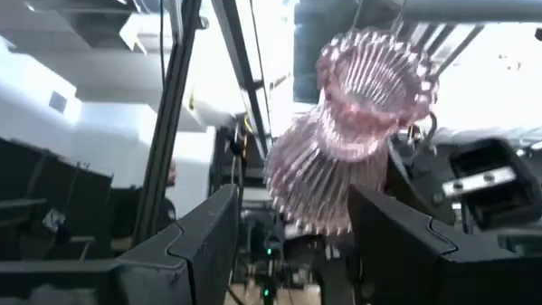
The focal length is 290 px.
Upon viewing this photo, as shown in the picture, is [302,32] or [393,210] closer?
[393,210]

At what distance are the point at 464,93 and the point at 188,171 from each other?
3193 millimetres

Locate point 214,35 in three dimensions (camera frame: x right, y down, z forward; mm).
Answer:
(-435, -906, 2282)

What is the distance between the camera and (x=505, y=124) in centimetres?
342.3

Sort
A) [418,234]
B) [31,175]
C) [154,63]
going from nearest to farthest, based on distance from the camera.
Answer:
1. [418,234]
2. [31,175]
3. [154,63]

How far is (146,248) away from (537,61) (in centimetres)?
331.6

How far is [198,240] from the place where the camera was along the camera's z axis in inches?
2.61

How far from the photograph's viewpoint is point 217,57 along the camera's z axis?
2.534 metres

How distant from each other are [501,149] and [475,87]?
10.437 feet

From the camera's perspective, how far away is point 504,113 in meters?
3.188

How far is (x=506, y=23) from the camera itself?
1.611 metres

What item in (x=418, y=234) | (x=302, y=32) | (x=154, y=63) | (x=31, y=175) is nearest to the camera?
(x=418, y=234)

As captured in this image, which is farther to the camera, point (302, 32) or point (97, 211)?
point (97, 211)

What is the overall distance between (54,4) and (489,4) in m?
2.467

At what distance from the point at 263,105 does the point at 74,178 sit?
1936 millimetres

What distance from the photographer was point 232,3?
1.387 metres

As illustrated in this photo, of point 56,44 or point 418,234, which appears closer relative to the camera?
point 418,234

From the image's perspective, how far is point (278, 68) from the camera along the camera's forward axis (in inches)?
95.59

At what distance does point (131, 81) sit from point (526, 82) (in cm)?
386.5

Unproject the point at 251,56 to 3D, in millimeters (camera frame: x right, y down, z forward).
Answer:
(-127, -616, 1894)

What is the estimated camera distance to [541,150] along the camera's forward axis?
12.005 ft

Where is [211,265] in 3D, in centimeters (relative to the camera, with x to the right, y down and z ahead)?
(-1.5, 2.8, 7.2)

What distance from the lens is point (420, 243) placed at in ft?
0.219
